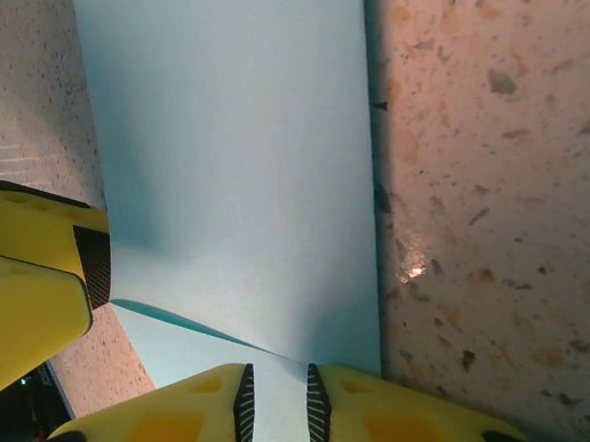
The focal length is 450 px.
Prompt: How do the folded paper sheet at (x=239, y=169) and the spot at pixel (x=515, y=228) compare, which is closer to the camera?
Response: The closer one is the spot at pixel (x=515, y=228).

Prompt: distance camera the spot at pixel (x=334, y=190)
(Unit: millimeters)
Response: Somewhere near 85 millimeters.

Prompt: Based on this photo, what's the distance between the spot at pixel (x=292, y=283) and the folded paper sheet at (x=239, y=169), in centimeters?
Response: About 2.9 centimeters.

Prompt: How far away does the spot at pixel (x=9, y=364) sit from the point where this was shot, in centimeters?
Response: 9.6 centimeters from the camera.

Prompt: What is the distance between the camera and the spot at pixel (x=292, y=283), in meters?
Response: Roughly 0.098 meters.

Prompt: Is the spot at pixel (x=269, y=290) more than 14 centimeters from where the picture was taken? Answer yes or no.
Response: no

